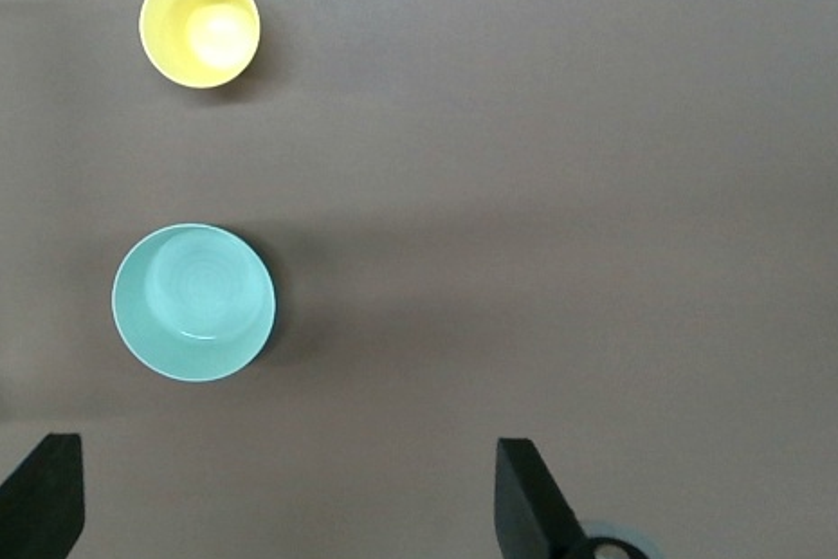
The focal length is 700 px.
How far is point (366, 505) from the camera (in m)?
0.59
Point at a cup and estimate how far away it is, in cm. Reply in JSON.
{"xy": [200, 29], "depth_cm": 52.5}
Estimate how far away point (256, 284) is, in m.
0.56
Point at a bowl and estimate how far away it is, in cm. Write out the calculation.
Pixel: (193, 302)
Opposite edges: (112, 302), (276, 302)
Size in the image = 276 - 112 = 164 px
Actual size: about 12.5 cm
Depth = focal length * actual size / size in the image = 700 * 12.5 / 164 = 53.4 cm
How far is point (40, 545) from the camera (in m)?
0.13
